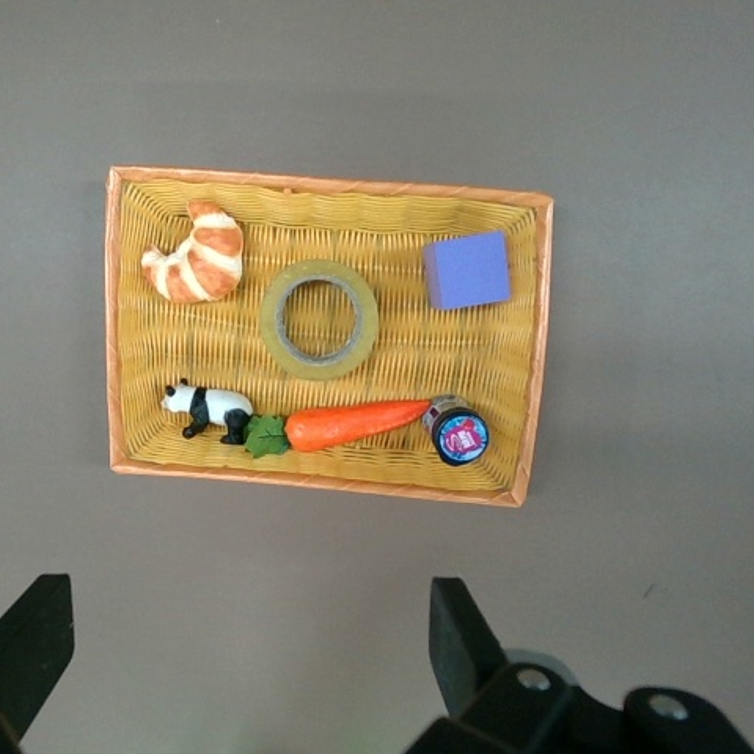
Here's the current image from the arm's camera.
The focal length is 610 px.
Question: Drawing a vertical line through the croissant, how many of the tape and the croissant lie strictly to its left in the picture: one or none?
Options: none | one
Answer: none

Question: Looking from the camera, where would a wedge on the toy panda stop it from drifting sideways into the tape, right or left?
Options: right | left
Answer: right

Question: From the wrist camera's view, on which side of the gripper, right or left, could another object sit without sharing the toy panda's side?
Options: right | left
Answer: right

Question: Turn the image upside down: which of the croissant or the toy panda would now appear higher?
Options: the croissant | the toy panda
Answer: the toy panda

Question: Turning the picture 90 degrees clockwise into portrait, which half would hold the croissant, the bottom or top?
Options: bottom | top
Answer: top

